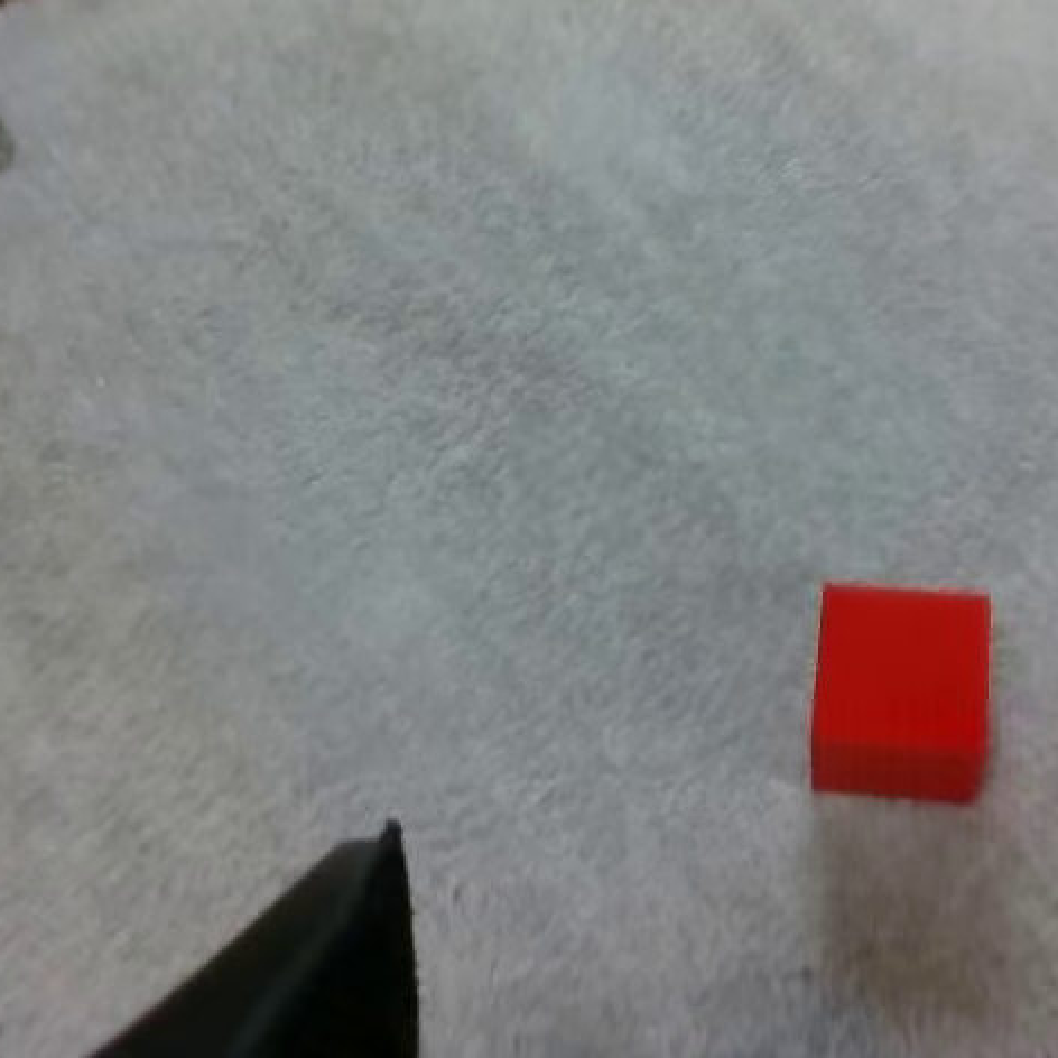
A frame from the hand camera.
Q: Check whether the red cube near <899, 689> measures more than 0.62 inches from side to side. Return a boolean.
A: true
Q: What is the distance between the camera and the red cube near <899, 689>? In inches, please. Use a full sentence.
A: From where the picture was taken, the red cube near <899, 689> is about 11.8 inches away.
